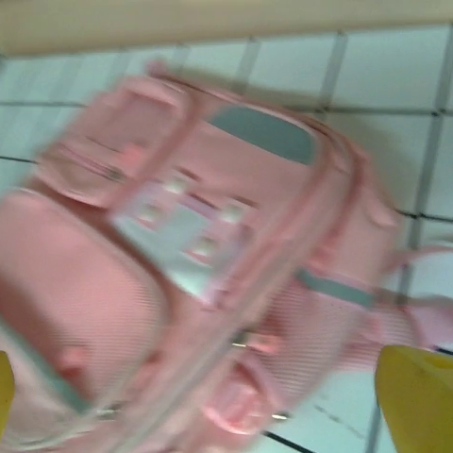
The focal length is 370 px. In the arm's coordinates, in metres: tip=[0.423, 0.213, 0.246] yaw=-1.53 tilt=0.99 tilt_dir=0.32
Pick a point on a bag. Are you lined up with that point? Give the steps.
Bag: pixel (165, 283)
Spot straight below the gripper: (303, 397)
Offset right in the image ≈ -0.080 m
Offset up in the image ≈ 0.078 m
Image right, in the arm's axes = (cos(yaw), sin(yaw)) = (cos(-1.53), sin(-1.53)) = (0.041, -0.999)
Image up, in the arm's axes = (-sin(yaw), cos(yaw)) = (0.999, 0.041)
Move = offset right · image right + offset up · image up = -0.080 · (0.041, -0.999) + 0.078 · (0.999, 0.041) = (0.075, 0.083) m
New position = tip + move = (0.423, 0.213) + (0.075, 0.083) = (0.498, 0.296) m
Distance to move = √(0.075² + 0.083²) = 0.112 m
Lined up (within 0.02 m)? 0.112 ≥ 0.02, so no
